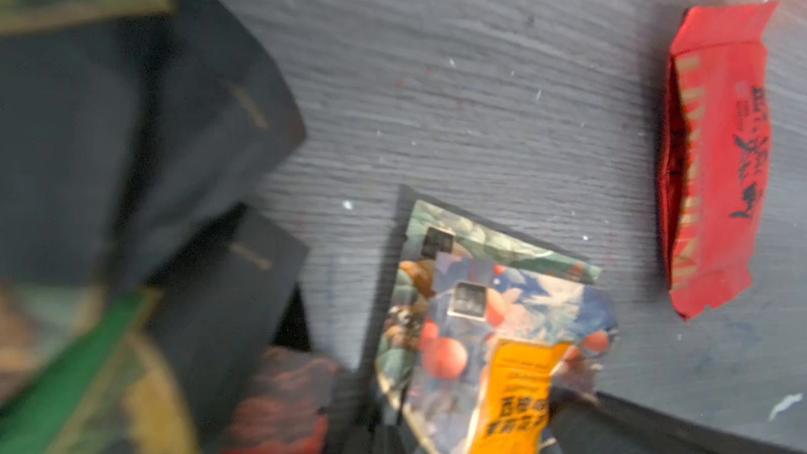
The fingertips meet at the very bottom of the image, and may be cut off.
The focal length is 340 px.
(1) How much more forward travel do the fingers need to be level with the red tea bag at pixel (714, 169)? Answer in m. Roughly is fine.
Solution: Approx. 0.07 m.
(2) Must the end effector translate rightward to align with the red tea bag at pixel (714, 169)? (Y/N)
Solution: Y
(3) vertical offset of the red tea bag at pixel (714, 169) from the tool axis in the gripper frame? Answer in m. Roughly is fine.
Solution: Up: 0.06 m.
